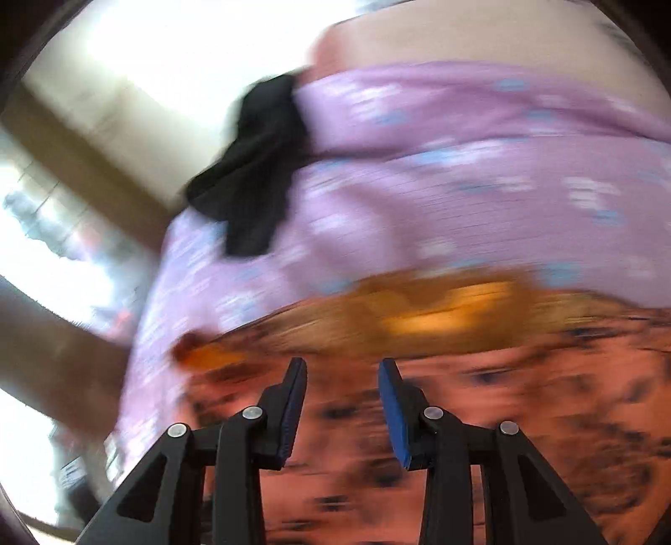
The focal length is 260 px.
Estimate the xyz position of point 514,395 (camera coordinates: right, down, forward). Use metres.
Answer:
(0.103, 0.059, 0.117)

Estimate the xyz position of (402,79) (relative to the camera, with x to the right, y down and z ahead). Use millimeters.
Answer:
(71, -240, 208)

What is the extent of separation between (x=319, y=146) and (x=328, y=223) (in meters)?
0.147

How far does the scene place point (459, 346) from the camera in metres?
0.148

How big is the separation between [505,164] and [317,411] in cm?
28.1

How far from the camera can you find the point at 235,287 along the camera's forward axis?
333mm

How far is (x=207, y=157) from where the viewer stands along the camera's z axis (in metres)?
0.732

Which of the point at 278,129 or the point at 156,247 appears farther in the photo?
the point at 156,247

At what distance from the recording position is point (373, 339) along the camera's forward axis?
18.5 centimetres

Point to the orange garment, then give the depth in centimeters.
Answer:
(524, 398), 11.3 centimeters

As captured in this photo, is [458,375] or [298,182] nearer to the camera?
[458,375]

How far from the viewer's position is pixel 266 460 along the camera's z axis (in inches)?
2.48

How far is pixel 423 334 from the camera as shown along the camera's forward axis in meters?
0.166

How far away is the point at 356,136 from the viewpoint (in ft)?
0.960

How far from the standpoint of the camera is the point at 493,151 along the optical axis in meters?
0.200

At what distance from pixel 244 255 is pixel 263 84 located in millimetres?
310

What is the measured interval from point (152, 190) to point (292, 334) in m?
0.979
